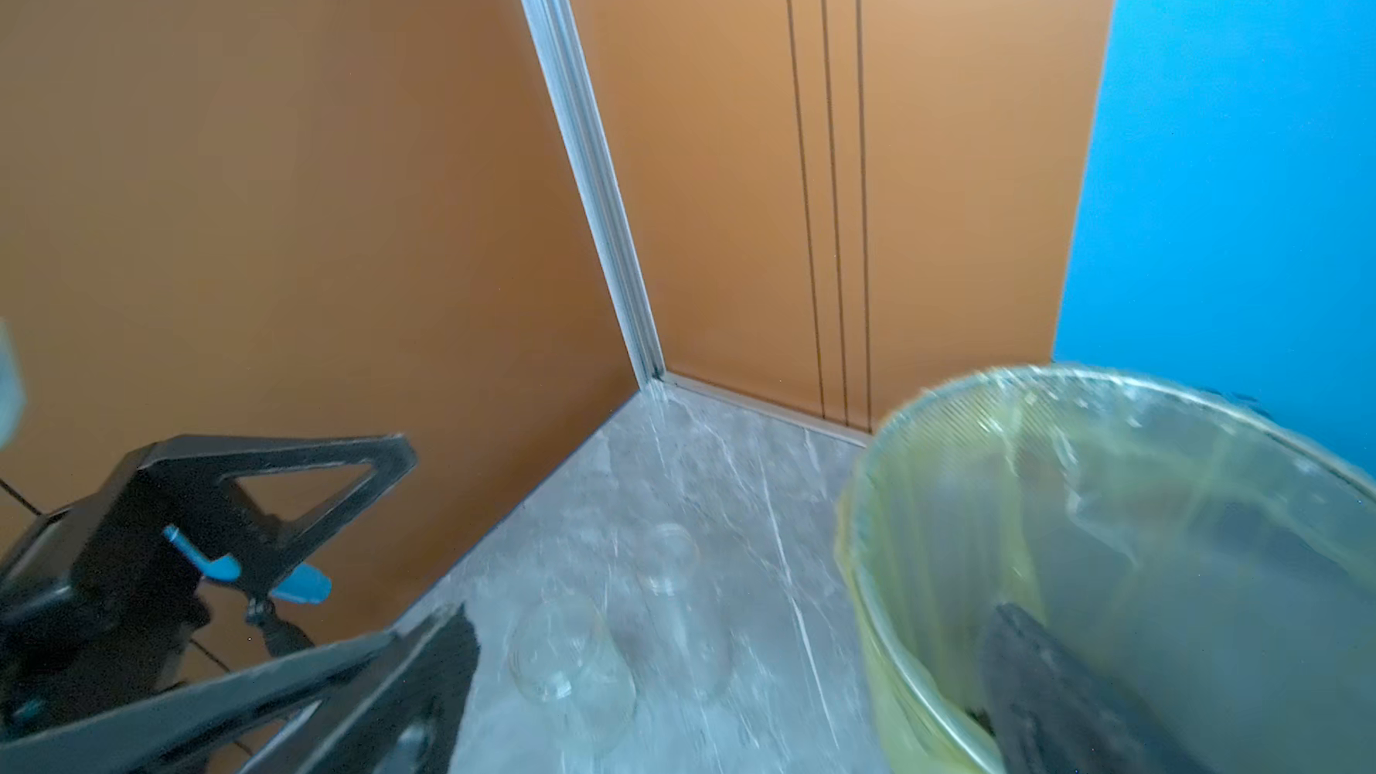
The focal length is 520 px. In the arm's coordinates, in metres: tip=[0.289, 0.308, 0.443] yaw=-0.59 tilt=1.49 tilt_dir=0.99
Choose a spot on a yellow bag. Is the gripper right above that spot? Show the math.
Yellow bag: pixel (1214, 557)
Spot straight below the gripper: below the picture
Gap right in the picture ≈ 0.262 m
Gap up in the picture ≈ 0.156 m
Picture right, in the arm's axes = (cos(yaw), sin(yaw)) = (cos(-0.59), sin(-0.59)) = (0.831, -0.556)
Picture up, in the arm's axes = (-sin(yaw), cos(yaw)) = (0.556, 0.831)
Move = gap right × picture right + gap up × picture up = 0.262 × (0.831, -0.556) + 0.156 × (0.556, 0.831) = (0.304, -0.016) m
New position = tip + move = (0.289, 0.308) + (0.304, -0.016) = (0.593, 0.292) m
Length of the move = √(0.304² + (-0.016)²) = 0.304 m
Lined up (within 0.02 m)? 0.304 ≥ 0.02, so no
